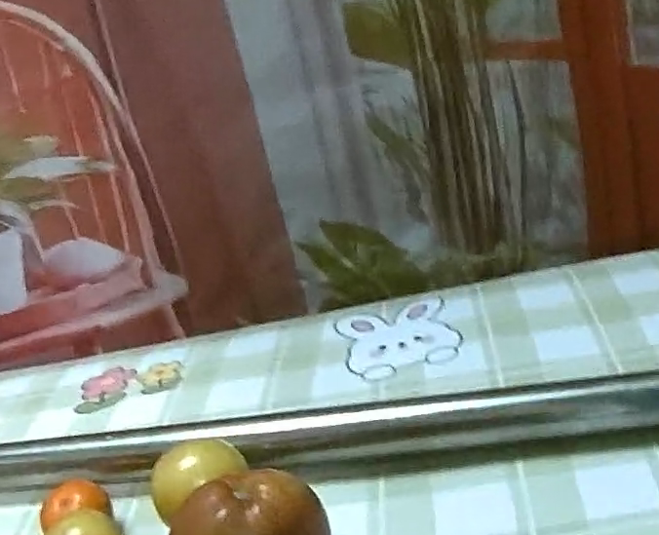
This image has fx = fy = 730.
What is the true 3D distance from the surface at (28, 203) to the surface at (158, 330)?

Best guess: 19.7 cm.

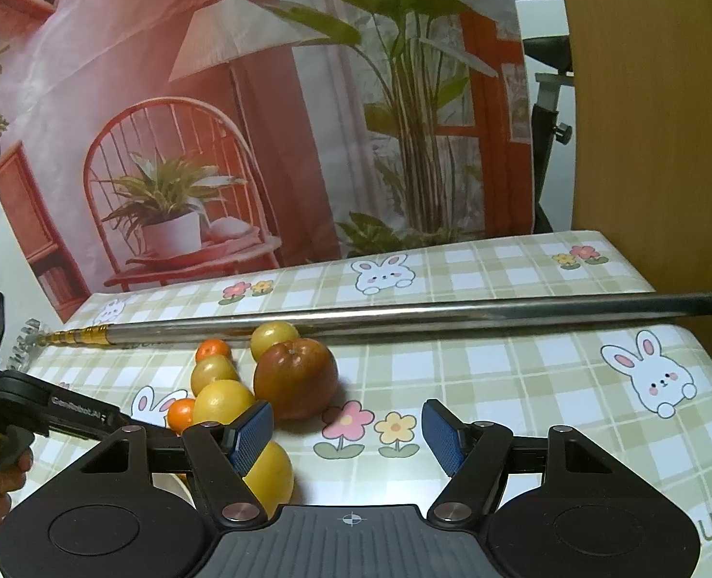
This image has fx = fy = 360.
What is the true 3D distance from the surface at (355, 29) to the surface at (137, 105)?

Best guess: 43.5 cm.

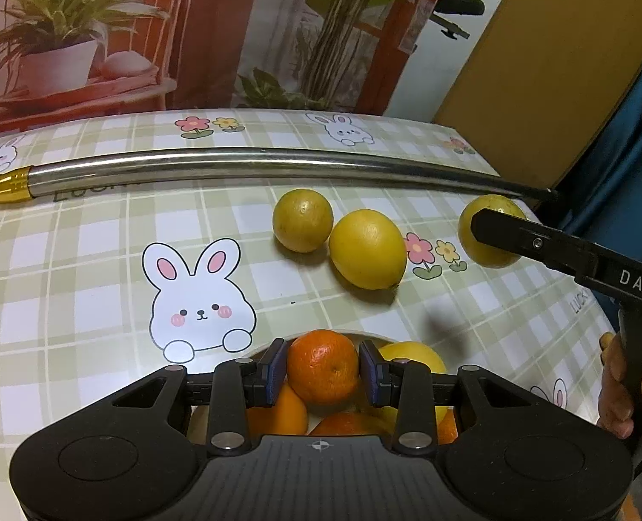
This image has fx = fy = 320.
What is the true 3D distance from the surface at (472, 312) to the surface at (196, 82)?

Best guess: 54.8 cm.

